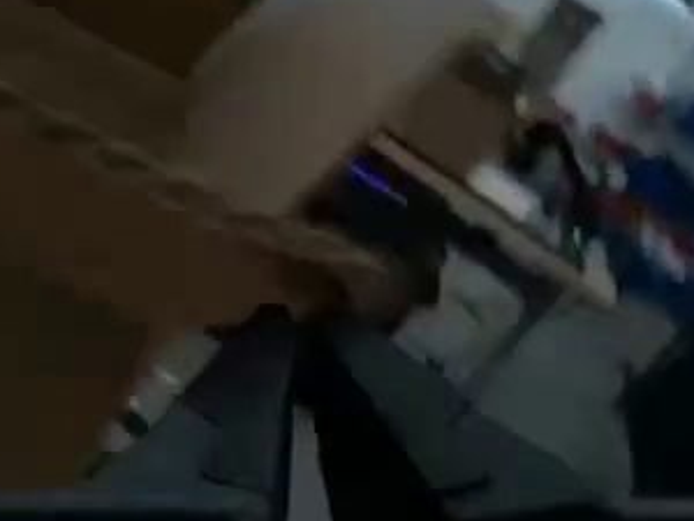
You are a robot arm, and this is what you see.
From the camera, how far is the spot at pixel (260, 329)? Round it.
approximately 4in
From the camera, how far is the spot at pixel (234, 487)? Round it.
approximately 2in
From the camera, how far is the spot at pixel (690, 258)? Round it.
approximately 142in
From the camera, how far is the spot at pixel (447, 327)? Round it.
approximately 112in
